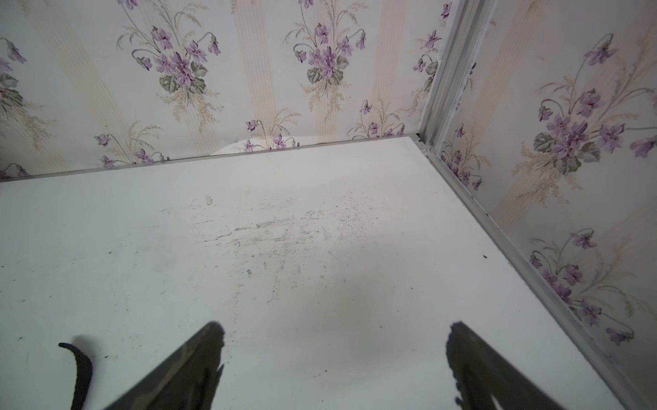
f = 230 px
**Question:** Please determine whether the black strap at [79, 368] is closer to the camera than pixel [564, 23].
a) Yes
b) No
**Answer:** a

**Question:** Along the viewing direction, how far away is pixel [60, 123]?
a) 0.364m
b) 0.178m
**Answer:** a

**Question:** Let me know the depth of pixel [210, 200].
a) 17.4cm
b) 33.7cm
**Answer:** b

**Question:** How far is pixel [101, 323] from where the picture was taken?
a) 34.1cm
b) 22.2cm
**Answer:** b

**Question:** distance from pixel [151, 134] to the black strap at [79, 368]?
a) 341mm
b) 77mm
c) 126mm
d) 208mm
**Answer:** a

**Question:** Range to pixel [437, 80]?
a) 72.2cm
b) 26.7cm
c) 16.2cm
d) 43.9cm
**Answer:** d

